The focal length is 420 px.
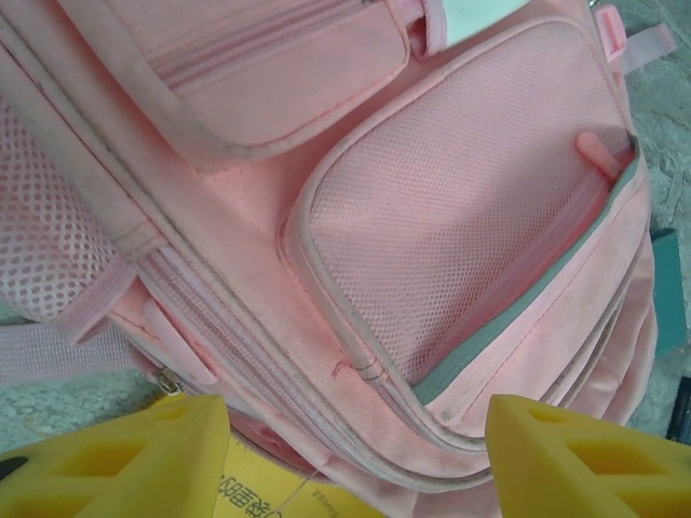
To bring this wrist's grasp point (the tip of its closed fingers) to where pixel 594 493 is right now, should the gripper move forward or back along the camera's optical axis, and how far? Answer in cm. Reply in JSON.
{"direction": "back", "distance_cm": 3.7}

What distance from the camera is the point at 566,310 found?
0.656 ft

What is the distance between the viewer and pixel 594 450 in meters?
0.070

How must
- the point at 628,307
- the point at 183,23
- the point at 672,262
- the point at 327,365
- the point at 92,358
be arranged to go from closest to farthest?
the point at 183,23 → the point at 327,365 → the point at 92,358 → the point at 628,307 → the point at 672,262

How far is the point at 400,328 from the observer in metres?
0.159

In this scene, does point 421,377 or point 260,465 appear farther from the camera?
point 260,465

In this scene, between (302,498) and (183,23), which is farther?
(302,498)

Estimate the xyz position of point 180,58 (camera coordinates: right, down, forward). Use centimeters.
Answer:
(-4.7, -5.8, 12.1)

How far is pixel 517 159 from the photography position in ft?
0.693

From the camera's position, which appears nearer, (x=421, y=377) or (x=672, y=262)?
(x=421, y=377)

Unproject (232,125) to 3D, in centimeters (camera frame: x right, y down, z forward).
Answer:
(-3.3, -4.0, 12.8)

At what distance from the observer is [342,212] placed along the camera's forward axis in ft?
0.501

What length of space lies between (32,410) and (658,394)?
0.494 metres

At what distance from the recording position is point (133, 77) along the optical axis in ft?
0.377

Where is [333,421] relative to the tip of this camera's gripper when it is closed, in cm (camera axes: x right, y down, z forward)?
(-0.5, 2.2, 5.5)

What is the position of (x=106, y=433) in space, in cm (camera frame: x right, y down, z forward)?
(-4.1, 3.0, 7.3)

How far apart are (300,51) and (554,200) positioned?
0.495 feet

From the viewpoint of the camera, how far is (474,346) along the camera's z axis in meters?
0.166

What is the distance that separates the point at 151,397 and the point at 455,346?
144mm

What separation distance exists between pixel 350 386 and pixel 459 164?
10.7 cm

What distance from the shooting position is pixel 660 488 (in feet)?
0.188

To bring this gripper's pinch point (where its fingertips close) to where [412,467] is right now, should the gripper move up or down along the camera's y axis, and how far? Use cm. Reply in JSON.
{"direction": "down", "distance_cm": 4.7}

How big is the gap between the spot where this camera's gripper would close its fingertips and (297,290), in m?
0.062

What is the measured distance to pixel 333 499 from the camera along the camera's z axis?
23.3 cm

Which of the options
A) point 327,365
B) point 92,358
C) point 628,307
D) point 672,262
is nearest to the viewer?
point 327,365

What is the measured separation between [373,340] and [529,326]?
0.080 meters

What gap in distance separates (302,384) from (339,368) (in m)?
0.015
